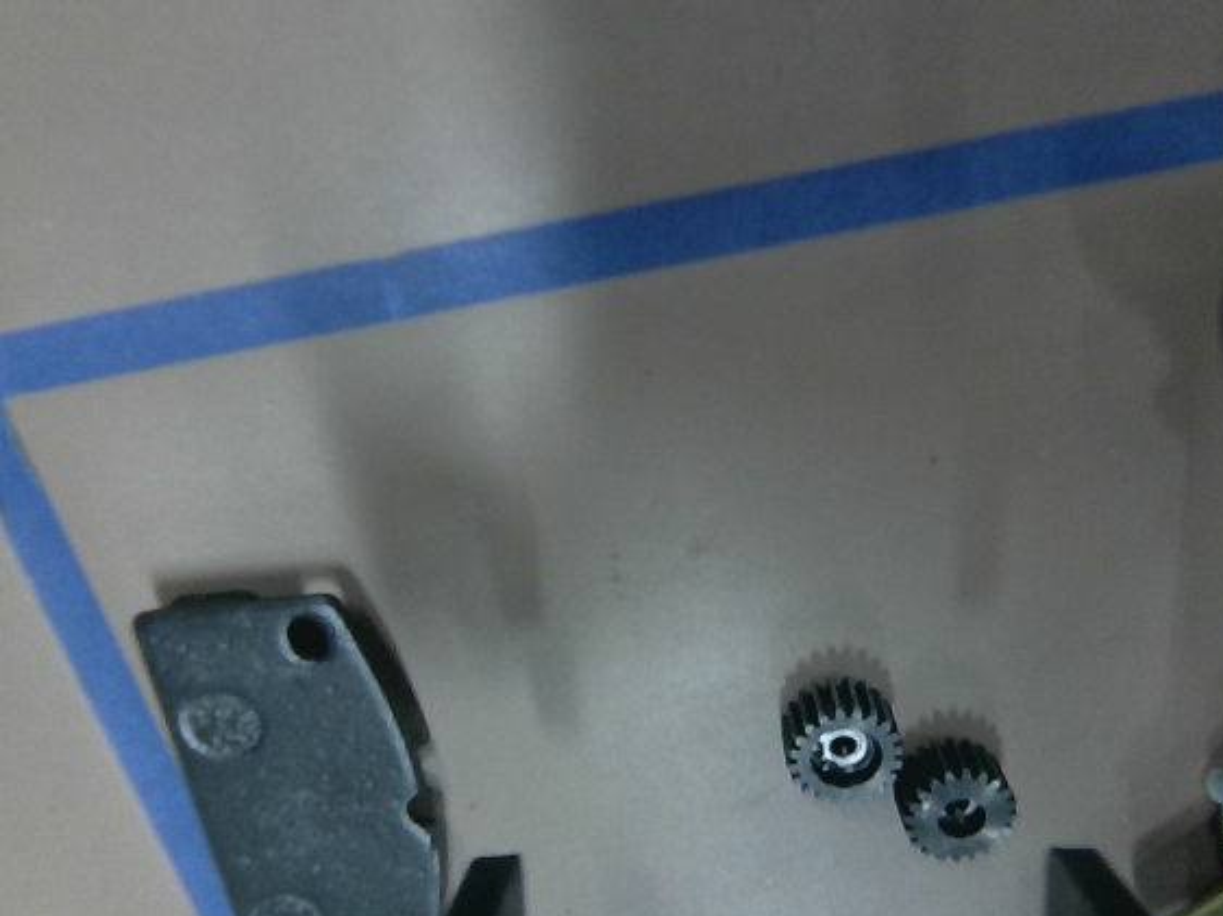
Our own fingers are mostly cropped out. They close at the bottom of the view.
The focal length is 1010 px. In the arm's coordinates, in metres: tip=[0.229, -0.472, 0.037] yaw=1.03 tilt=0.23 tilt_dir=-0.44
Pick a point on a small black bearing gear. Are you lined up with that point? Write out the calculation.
Small black bearing gear: pixel (843, 749)
Going straight down, the gripper lands at: (762, 759)
Offset right in the image ≈ 0.015 m
Offset up in the image ≈ 0.004 m
Image right, in the arm's axes = (cos(yaw), sin(yaw)) = (cos(1.03), sin(1.03)) = (0.515, 0.857)
Image up, in the arm's axes = (-sin(yaw), cos(yaw)) = (-0.857, 0.515)
Move = offset right · image right + offset up · image up = 0.015 · (0.515, 0.857) + 0.004 · (-0.857, 0.515) = (0.004, 0.015) m
Target = tip + move = (0.229, -0.472) + (0.004, 0.015) = (0.233, -0.457) m
Distance to move = √(0.004² + 0.015²) = 0.016 m
Lined up (within 0.02 m)? 0.016 < 0.02, so yes
